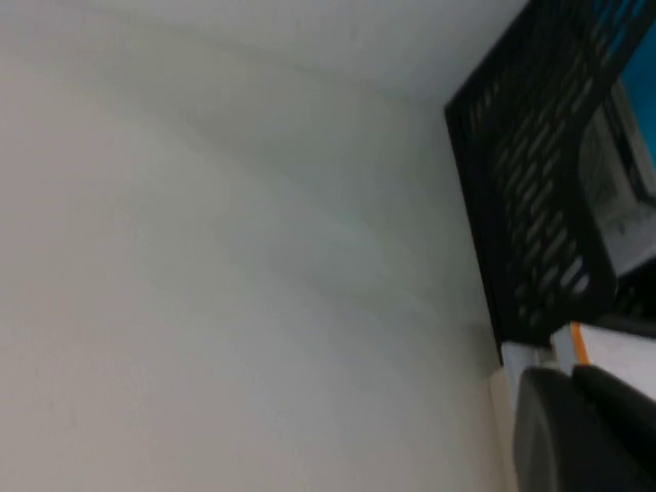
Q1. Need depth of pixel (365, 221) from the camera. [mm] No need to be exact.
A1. about 480 millimetres

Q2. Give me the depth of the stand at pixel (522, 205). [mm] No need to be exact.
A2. about 469 millimetres

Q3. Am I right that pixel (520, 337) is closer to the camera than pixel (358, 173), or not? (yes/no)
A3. yes

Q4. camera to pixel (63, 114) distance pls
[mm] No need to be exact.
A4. about 429 millimetres

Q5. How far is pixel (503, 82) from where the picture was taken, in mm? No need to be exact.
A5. about 521 millimetres

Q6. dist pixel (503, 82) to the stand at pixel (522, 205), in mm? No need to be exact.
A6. about 119 millimetres

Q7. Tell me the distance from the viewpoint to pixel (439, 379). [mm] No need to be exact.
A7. about 415 millimetres

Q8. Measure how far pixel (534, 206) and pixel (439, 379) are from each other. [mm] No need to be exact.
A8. about 148 millimetres

